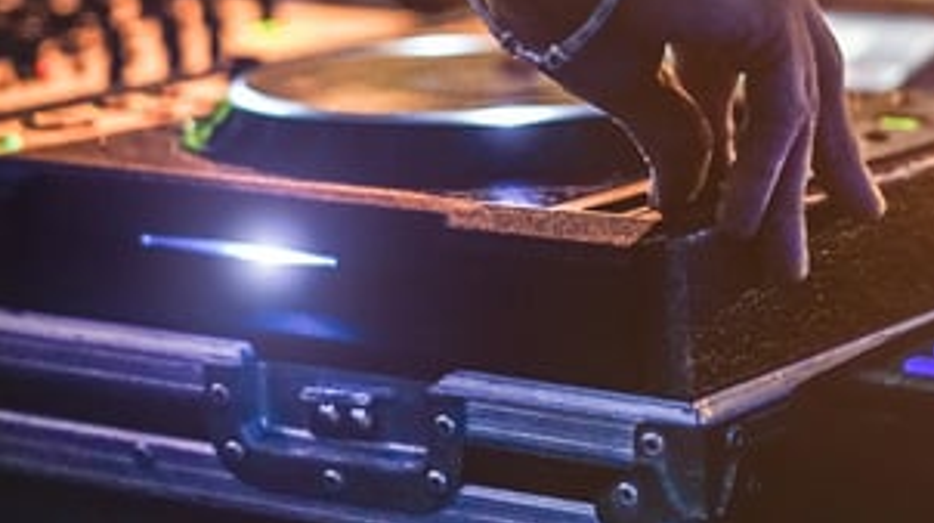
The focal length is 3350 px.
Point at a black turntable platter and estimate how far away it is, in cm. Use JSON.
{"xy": [419, 122], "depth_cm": 134.3}
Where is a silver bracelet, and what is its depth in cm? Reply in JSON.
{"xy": [595, 17], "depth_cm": 118.2}
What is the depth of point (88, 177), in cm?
136.3
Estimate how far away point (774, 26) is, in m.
1.219
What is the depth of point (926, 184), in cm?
134.1
